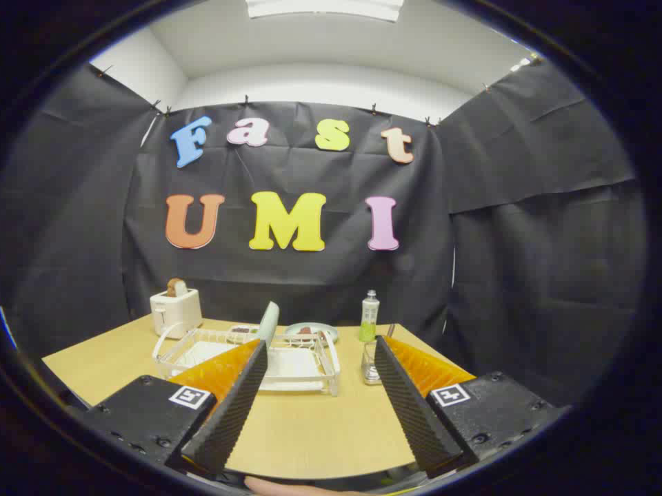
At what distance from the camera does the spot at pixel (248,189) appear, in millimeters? 948
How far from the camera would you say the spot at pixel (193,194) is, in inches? 34.7
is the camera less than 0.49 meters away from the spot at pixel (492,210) No.
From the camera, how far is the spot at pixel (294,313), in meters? 0.972
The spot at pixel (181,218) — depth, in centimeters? 86.4
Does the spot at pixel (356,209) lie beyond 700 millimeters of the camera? Yes.
